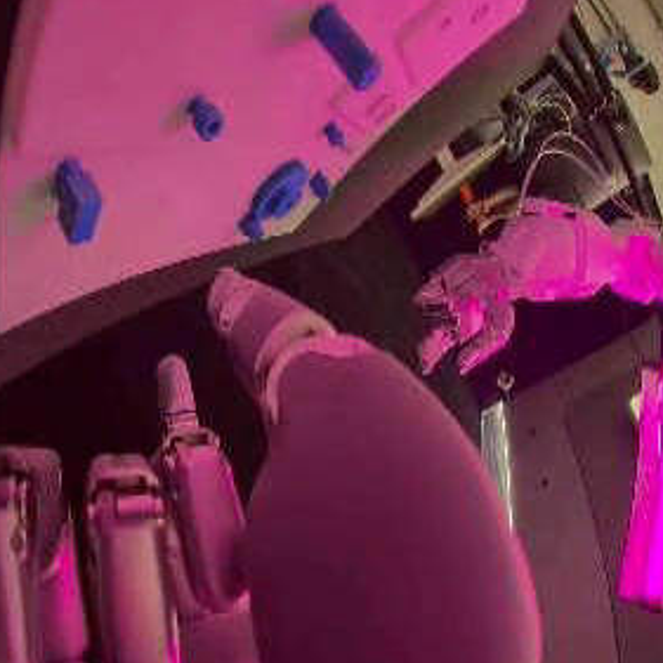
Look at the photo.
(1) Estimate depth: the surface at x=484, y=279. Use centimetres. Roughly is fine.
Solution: 43
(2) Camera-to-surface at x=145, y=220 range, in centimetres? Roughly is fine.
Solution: 19
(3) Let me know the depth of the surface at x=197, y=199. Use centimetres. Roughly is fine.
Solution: 22
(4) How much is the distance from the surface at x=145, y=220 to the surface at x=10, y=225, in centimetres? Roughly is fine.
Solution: 9
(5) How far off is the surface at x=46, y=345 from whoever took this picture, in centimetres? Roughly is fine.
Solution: 19
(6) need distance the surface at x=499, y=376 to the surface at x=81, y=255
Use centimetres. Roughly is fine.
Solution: 298
